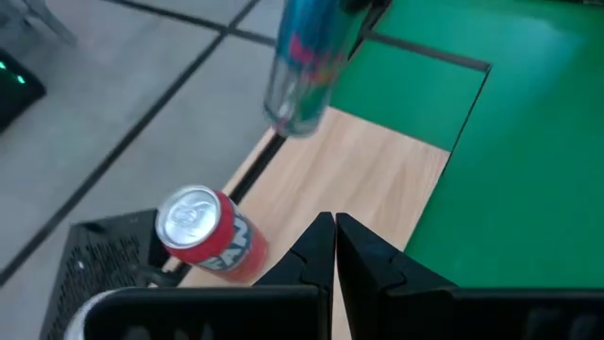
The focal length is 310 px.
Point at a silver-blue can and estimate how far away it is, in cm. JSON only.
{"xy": [313, 41], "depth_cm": 18.3}
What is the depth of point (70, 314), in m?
0.684
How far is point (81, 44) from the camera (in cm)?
225.0
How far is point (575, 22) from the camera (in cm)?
48.4
